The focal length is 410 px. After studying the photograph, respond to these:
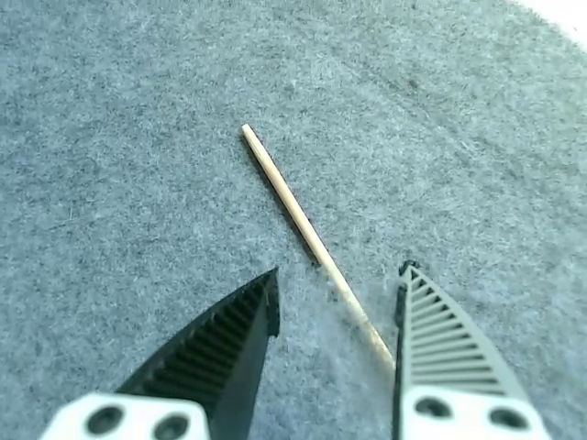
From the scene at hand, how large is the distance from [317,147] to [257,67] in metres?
0.055

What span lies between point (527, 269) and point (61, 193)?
0.701ft

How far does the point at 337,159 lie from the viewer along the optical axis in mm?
199

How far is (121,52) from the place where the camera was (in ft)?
0.713

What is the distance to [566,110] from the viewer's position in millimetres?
205

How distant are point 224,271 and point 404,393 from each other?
0.383ft

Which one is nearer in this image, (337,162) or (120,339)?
(120,339)

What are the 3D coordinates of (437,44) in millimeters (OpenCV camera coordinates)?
(75, -92, 218)

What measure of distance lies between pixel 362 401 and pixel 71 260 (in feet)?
0.457

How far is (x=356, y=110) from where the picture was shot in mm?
207

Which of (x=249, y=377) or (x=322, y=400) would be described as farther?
(x=322, y=400)

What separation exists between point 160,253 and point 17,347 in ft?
0.227

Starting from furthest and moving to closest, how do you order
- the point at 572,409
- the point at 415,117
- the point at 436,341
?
the point at 415,117 > the point at 572,409 > the point at 436,341

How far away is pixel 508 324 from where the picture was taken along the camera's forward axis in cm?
17.5

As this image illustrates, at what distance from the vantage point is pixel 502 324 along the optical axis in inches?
6.90

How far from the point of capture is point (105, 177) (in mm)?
197

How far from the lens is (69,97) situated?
0.210m

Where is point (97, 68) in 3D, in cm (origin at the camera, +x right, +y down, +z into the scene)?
(-10.1, -7.8, 21.5)

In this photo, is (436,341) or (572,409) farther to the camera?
(572,409)

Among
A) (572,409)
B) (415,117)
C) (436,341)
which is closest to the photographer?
(436,341)

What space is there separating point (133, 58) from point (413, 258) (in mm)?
173

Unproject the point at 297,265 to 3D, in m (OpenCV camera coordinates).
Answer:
(0.002, 0.020, 0.184)

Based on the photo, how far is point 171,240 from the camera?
18.8 cm
